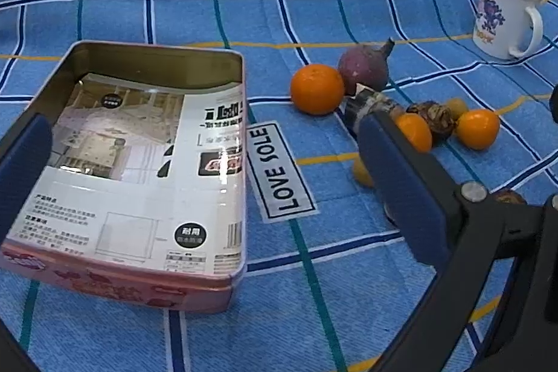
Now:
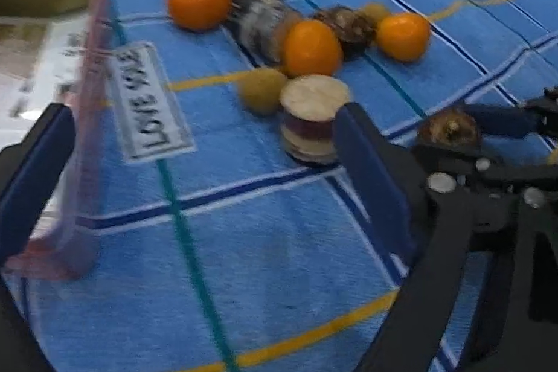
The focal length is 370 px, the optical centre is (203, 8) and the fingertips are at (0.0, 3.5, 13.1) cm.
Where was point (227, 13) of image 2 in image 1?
[341, 102]
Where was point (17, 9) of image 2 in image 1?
[151, 77]
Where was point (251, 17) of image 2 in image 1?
[364, 108]
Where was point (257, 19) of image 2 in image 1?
[369, 110]
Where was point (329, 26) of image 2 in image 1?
[423, 118]
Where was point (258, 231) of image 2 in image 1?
[367, 275]
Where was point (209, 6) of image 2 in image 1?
[327, 96]
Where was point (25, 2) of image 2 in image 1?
[160, 72]
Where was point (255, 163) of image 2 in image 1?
[365, 225]
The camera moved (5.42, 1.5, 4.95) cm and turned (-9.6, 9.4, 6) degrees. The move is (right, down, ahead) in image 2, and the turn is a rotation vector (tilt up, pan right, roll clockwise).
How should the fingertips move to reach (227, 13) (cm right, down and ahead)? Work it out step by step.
Match in image 1: (341, 102)
Lens distortion: too large to triangulate
Depth by eye ≈ 24.6 cm
Right of the camera = (x − centre x) × depth ÷ focal length = (227 − 203) × 24.6 ÷ 370 = 1.6 cm
Down from the camera = (y − centre y) × depth ÷ focal length = (13 − 8) × 24.6 ÷ 370 = 0.3 cm
Offset = (right, down, depth) − fingertips = (1.6, 0.3, 24.6) − (0.0, 3.5, 13.1) = (1.6, -3.2, 11.5) cm
Would closing now pinch that exact spot? no
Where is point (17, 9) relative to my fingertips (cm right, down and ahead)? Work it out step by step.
Match in image 1: (151, 77)
Lens distortion: too large to triangulate
Depth by eye ≈ 27.1 cm
Right of the camera ≈ -15.0 cm
Down from the camera ≈ 0.1 cm
Offset = (right, down, depth) − fingertips = (-15.0, 0.1, 27.1) − (0.0, 3.5, 13.1) = (-15.0, -3.4, 14.0) cm
Would closing now pinch that exact spot? no
